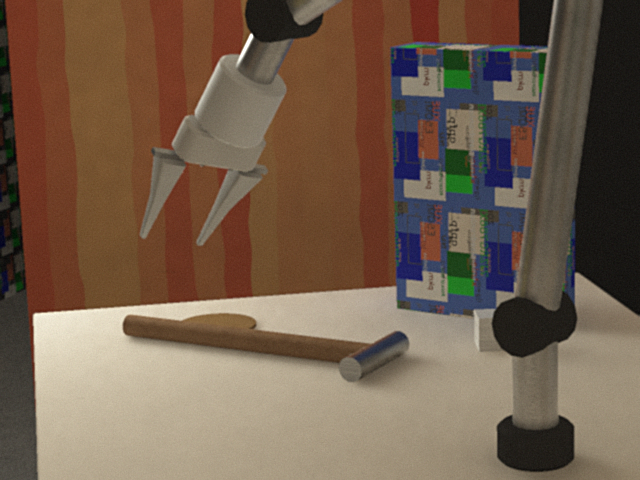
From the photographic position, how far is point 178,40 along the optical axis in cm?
234.1

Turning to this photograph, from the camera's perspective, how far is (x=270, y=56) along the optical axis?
1.643m

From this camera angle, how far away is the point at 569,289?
1957 mm

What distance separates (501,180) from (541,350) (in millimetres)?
486

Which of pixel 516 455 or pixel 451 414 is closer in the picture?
pixel 516 455

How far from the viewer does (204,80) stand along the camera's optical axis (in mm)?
2359

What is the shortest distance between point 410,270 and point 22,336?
3.448 meters

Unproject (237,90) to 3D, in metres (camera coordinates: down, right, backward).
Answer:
(-0.144, -0.080, -1.645)

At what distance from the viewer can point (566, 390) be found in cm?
170.9

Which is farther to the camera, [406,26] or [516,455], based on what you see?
[406,26]

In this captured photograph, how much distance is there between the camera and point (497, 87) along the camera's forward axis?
1.908 m

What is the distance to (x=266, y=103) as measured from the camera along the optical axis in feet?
5.432

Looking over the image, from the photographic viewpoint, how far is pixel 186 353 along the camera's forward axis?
1887 mm

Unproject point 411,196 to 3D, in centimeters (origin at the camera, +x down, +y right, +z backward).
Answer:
(-5.1, 10.7, -200.1)

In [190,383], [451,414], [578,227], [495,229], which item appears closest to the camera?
[451,414]

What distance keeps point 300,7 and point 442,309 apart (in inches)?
20.90

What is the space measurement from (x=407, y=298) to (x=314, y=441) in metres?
0.476

